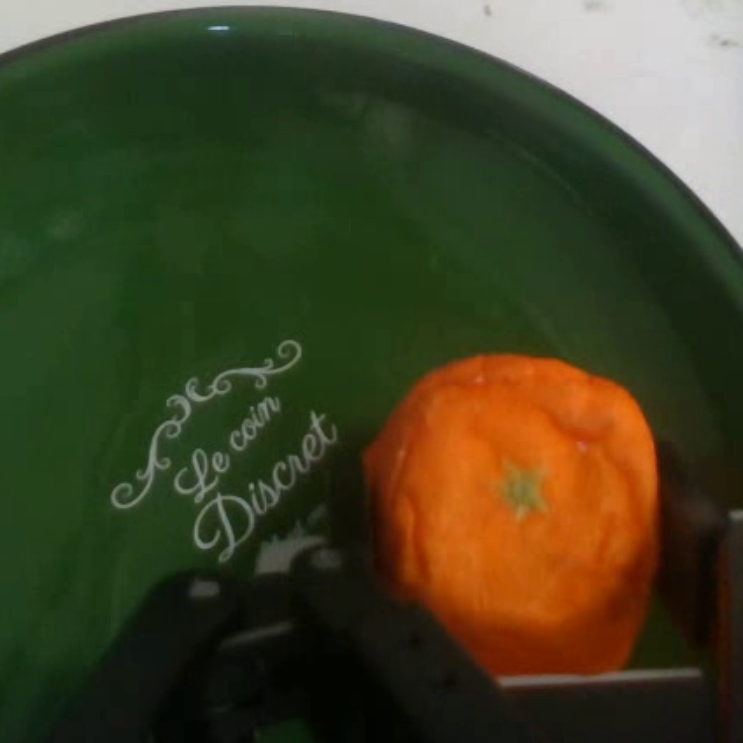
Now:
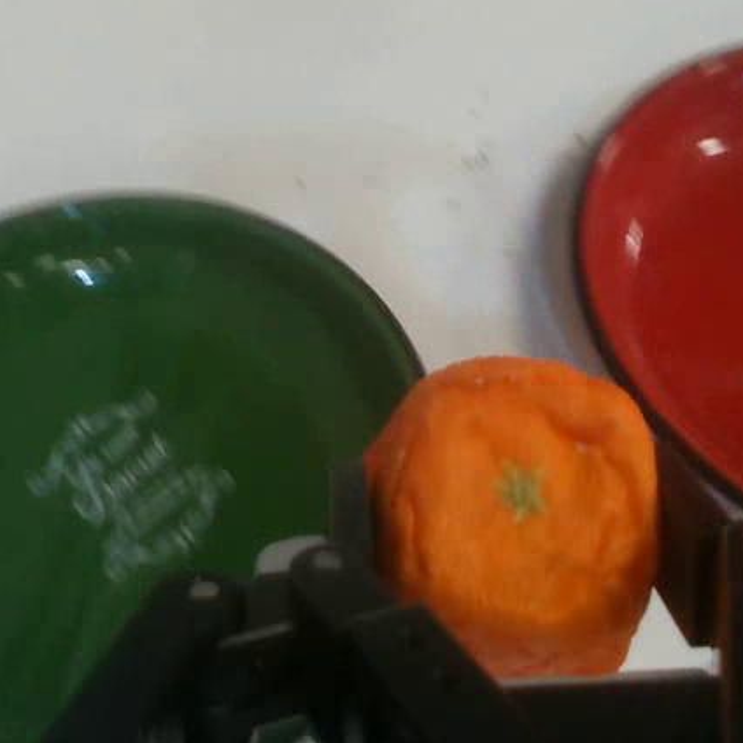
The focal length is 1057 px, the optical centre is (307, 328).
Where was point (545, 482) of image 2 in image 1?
moved
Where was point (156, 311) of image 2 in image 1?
[292, 203]
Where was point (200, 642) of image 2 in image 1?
on the gripper
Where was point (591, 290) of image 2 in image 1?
out of view
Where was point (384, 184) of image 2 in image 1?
[616, 12]
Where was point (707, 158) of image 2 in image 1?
out of view
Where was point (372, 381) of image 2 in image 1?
[667, 315]
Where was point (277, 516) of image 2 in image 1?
hidden
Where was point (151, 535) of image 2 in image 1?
hidden
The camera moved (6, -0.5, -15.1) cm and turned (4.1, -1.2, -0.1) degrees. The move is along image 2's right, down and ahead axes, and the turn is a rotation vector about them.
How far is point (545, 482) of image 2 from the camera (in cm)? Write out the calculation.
Same point in image 1: it moved, so can't triangulate
Depth ≈ 16.1 cm
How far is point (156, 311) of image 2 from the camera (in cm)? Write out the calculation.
Same point in image 1: (292, 203)
Lens distortion: small
Corrected for the turn = (292, 203) rotated by (-4.1, 1.2, 0.1) degrees = (314, 279)
Disparity in x = 314 - 156 = 158 px
Pixels from centre = 314 - 307 = 7 px
Depth = (focal length × move right - pixels from centre × move ahead) / disparity = (1057 × 6 - 7 × (-15.1)) / 158 = (6342 - (-105.7)) / 158 = 6447.7 / 158 = 40.8 cm
